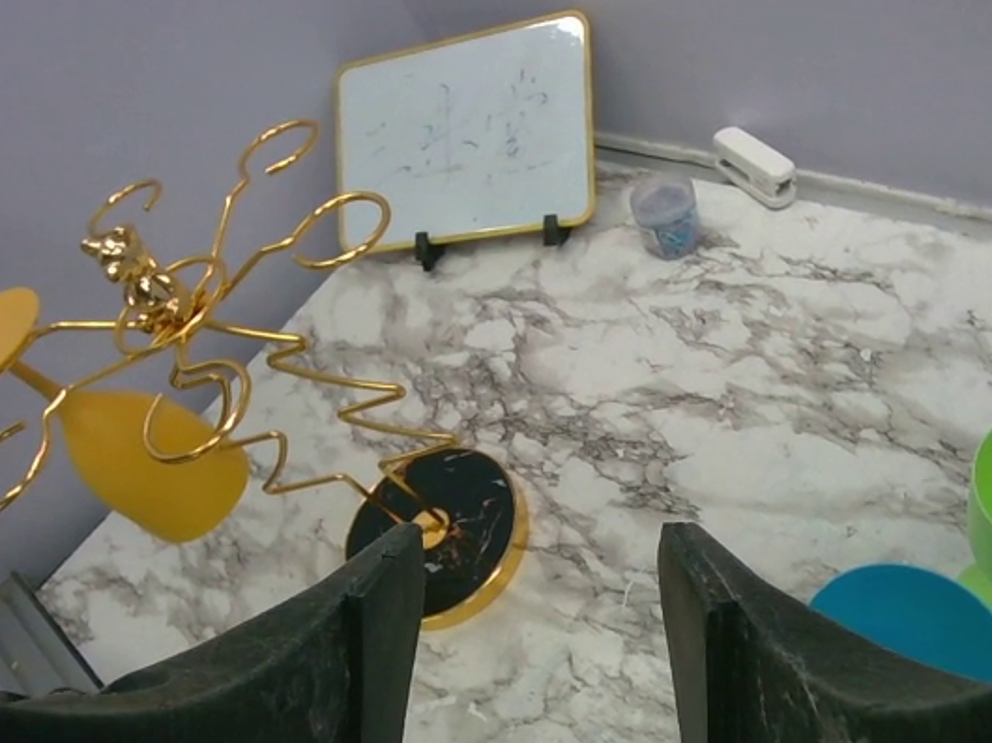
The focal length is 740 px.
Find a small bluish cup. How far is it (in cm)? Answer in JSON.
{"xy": [661, 201], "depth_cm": 67.2}
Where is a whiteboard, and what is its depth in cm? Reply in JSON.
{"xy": [466, 130], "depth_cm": 76.0}
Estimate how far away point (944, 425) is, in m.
0.516
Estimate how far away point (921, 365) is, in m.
0.546
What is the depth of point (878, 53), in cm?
56.9
